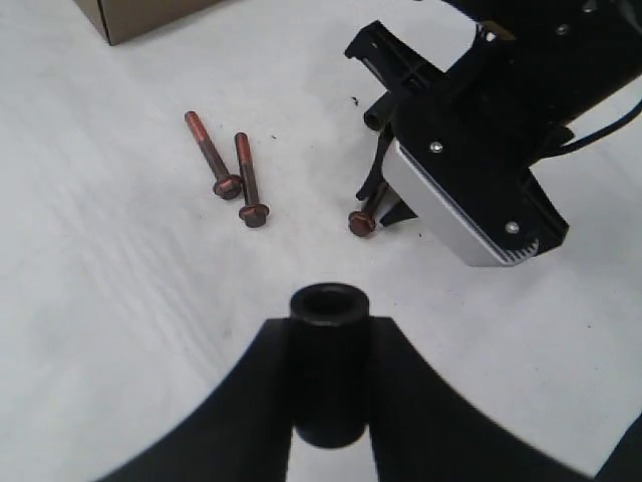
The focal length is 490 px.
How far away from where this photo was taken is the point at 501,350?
1.081ft

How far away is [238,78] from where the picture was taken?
0.384 metres

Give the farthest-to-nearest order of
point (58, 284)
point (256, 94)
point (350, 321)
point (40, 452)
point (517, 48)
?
point (256, 94)
point (58, 284)
point (40, 452)
point (517, 48)
point (350, 321)

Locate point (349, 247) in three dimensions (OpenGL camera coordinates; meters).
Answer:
(0.019, -0.019, -0.340)

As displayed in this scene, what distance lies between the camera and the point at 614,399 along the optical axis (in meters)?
0.331

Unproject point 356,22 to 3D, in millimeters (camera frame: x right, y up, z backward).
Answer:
(31, 173, -438)

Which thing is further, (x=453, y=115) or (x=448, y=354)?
(x=448, y=354)

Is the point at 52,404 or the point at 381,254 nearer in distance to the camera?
the point at 52,404

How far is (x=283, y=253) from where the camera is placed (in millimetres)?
328

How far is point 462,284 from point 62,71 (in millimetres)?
318

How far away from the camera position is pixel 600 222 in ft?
1.296

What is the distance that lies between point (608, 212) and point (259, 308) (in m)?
0.291

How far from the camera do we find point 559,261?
0.371m

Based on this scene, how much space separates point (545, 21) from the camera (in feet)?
0.676

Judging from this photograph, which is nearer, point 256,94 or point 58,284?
point 58,284

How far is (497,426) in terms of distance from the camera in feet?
0.240

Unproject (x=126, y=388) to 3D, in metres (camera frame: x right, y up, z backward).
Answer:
(-0.107, -0.092, -0.274)

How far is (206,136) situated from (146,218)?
0.233ft

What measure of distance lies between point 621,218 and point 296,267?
269mm

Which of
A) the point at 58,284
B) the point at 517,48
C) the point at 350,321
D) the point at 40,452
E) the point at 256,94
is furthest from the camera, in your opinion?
the point at 256,94

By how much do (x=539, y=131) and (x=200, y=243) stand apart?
8.15 inches

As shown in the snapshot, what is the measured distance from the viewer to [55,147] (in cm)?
32.7

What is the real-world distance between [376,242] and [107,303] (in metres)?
0.175
